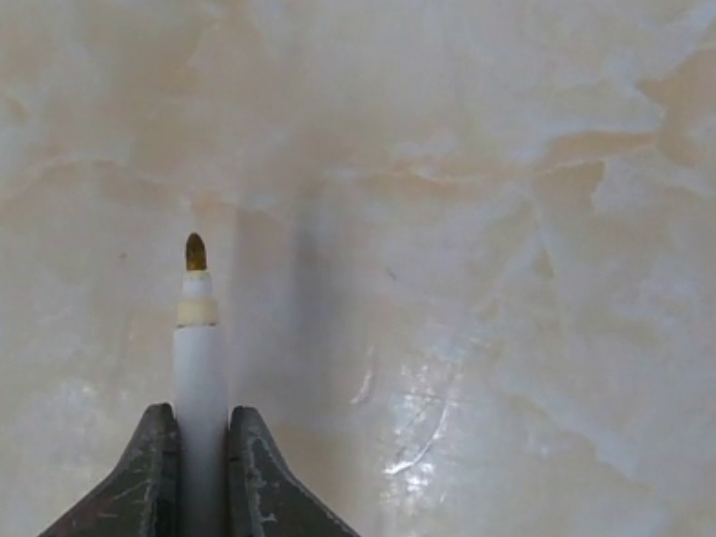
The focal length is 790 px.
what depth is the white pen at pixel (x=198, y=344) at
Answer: 129 mm
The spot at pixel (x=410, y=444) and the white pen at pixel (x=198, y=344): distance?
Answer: 61 mm
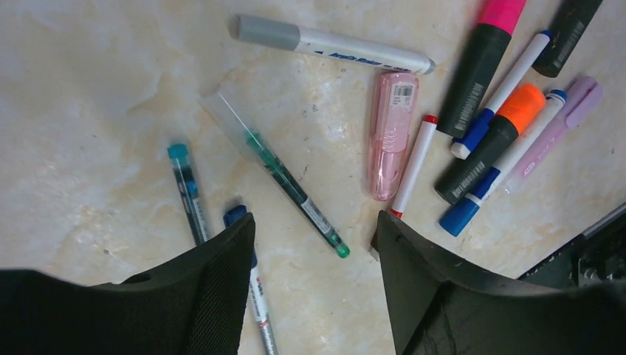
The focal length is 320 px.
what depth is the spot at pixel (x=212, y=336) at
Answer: 86 mm
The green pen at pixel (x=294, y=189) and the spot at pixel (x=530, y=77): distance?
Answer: 207 mm
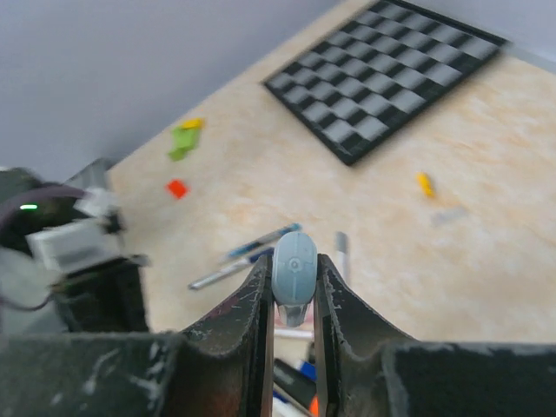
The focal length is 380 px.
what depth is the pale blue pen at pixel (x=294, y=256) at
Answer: 115 mm
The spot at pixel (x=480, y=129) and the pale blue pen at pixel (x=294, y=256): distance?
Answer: 495 mm
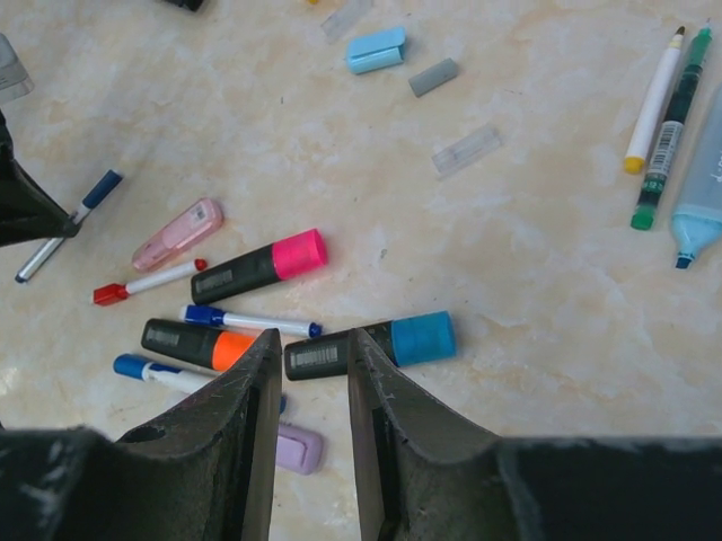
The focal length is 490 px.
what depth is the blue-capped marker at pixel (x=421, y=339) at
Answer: 271 mm
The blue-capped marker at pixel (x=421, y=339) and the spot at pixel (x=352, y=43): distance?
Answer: 218 mm
